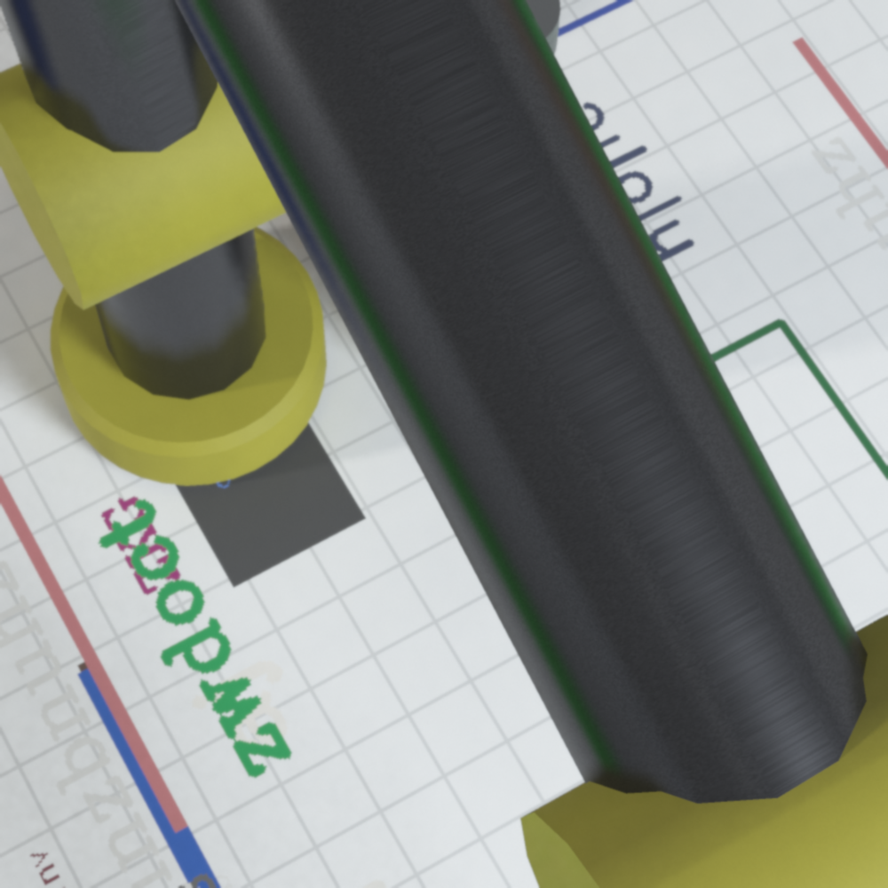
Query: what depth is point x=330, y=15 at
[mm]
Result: 400 millimetres.
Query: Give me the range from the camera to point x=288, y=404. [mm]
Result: 822 millimetres.
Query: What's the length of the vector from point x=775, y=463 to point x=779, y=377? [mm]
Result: 36 millimetres.
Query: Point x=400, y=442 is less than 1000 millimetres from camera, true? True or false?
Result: True.
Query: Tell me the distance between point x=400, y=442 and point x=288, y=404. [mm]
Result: 52 millimetres.
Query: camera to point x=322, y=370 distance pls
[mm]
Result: 845 millimetres.
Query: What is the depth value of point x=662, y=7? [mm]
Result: 934 millimetres.
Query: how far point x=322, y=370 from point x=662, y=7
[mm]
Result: 225 millimetres.
